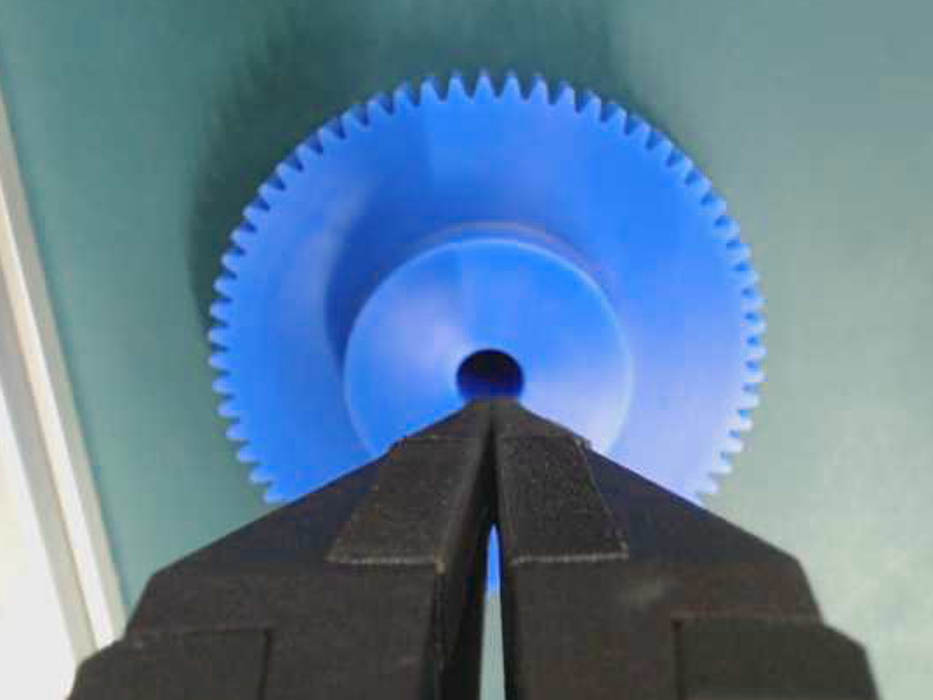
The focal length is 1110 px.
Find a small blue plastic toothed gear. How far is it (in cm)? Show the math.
Position in the image: (466, 242)
Edges: (215, 288), (754, 283)
Apparent size = √((754 − 215)² + (288 − 283)²) = 539 px
Actual size ≈ 10.0 cm
Distance = focal length × actual size ÷ apparent size = 1110 × 10.0 ÷ 539 = 20.6 cm
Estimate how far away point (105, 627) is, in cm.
22.9
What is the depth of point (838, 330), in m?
0.222
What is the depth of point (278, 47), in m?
0.201
